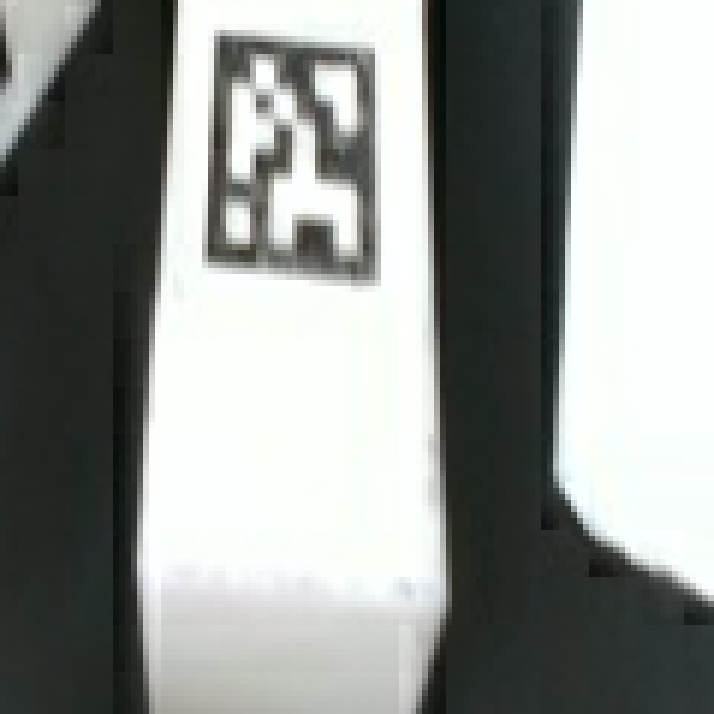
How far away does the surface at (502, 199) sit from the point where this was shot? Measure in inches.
5.9 in.

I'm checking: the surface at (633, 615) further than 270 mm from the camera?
No.

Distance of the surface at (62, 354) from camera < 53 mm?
No.

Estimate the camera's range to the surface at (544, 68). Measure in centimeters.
16.0 cm.

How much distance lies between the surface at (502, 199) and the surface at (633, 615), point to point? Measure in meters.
0.041 m.

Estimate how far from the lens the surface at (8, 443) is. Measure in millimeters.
127 mm.

